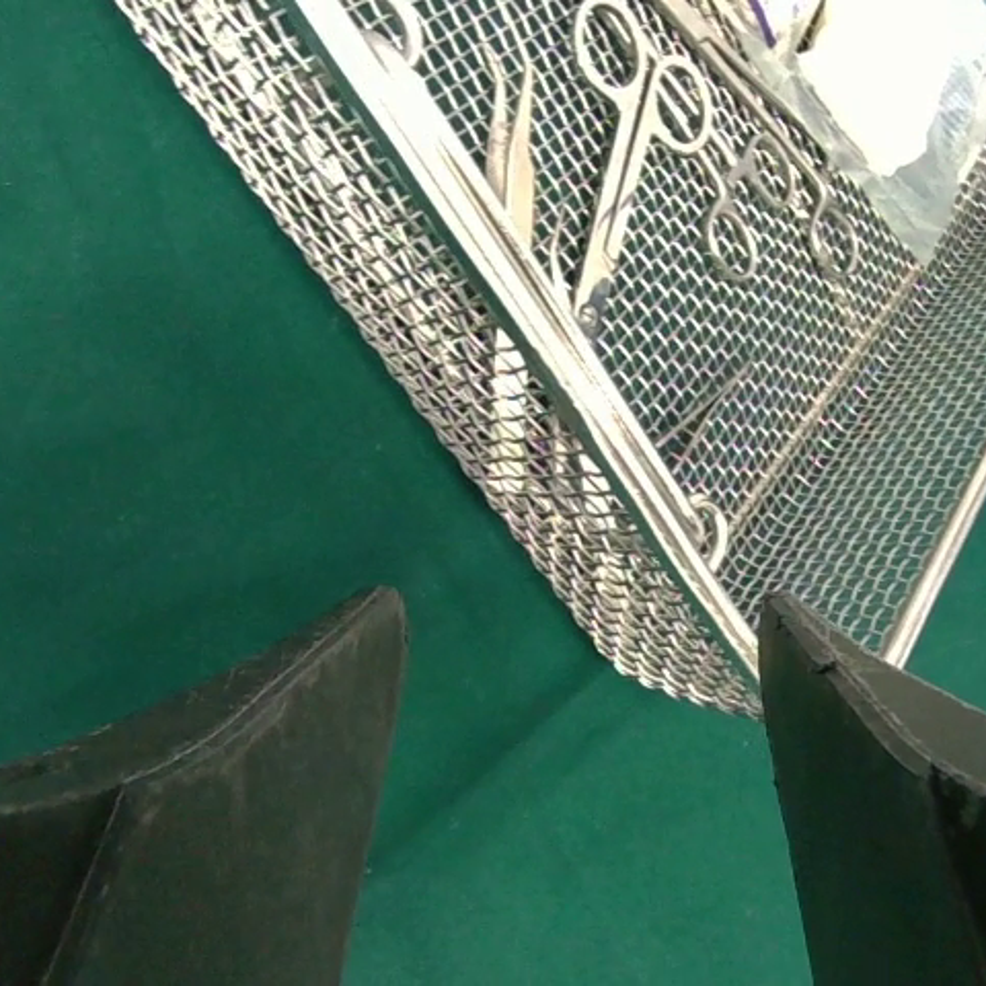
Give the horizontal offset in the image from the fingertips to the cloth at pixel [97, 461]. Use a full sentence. I need to move sideways to line up with the cloth at pixel [97, 461], and the move is 91 millimeters left.
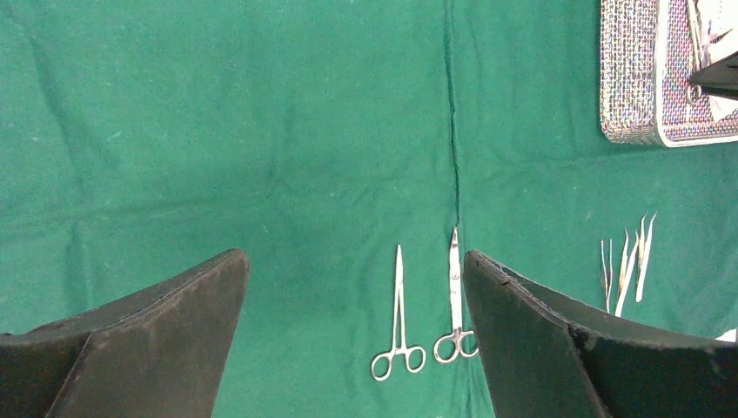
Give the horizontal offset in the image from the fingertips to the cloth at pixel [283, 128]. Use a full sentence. I need to move sideways to line up with the cloth at pixel [283, 128], and the move is 62 millimeters left.
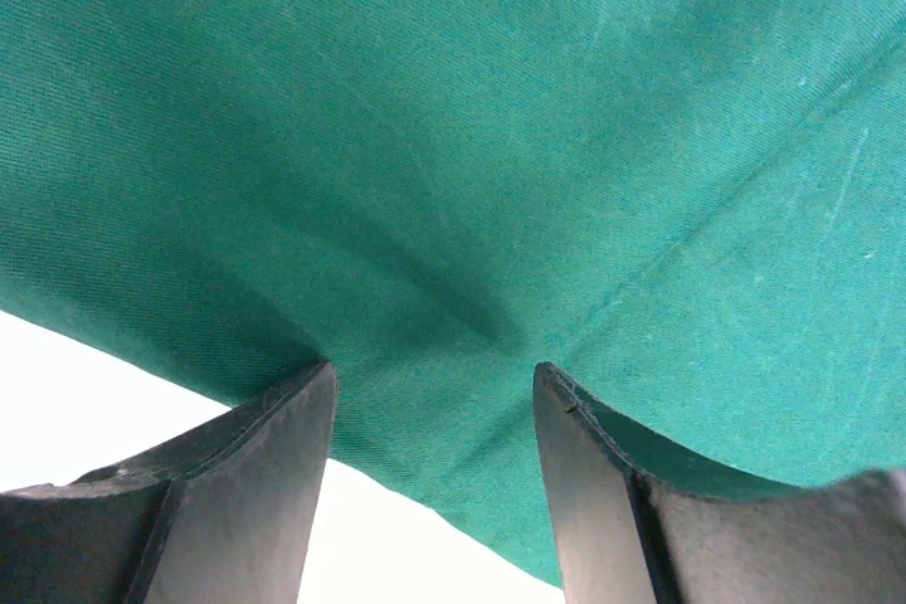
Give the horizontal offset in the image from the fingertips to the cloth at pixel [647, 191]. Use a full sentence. I need to move sideways to line up with the cloth at pixel [647, 191], and the move is 60 millimeters right.
